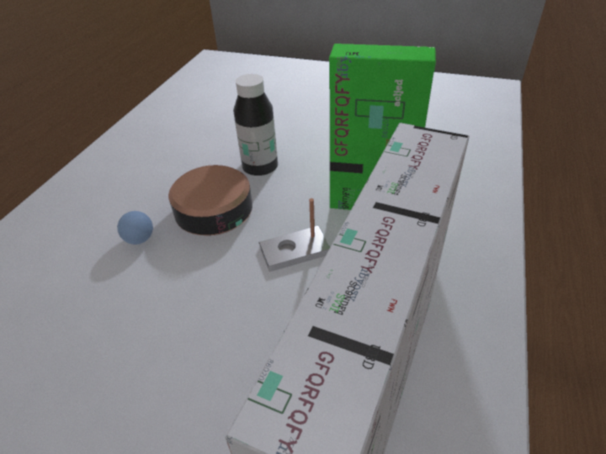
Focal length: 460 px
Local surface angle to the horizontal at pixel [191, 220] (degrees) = 90 deg
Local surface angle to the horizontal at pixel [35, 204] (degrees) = 0 deg
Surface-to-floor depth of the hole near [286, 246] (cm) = 0.6 centimeters
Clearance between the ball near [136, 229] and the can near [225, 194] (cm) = 2.3 centimeters
